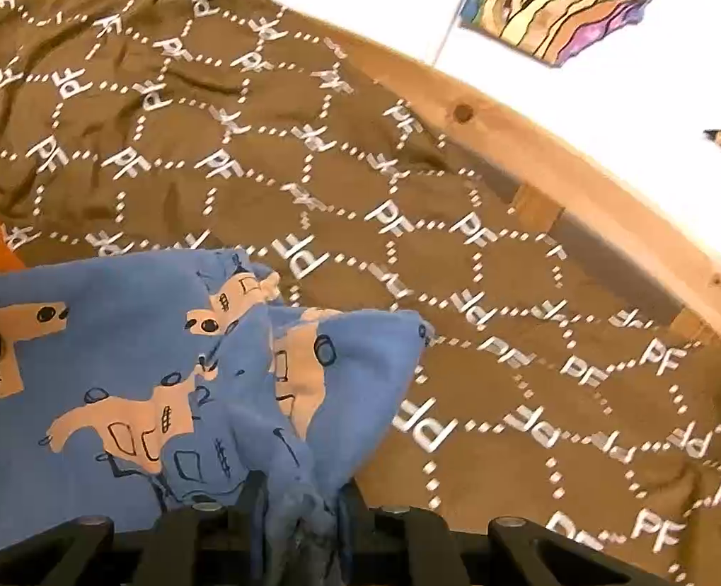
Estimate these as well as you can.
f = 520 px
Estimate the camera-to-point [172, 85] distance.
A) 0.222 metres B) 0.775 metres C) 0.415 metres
C
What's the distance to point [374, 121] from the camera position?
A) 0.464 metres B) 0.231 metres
A
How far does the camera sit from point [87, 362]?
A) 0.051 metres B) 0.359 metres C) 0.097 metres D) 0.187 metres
D
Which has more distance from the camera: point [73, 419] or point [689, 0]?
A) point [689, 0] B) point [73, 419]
A
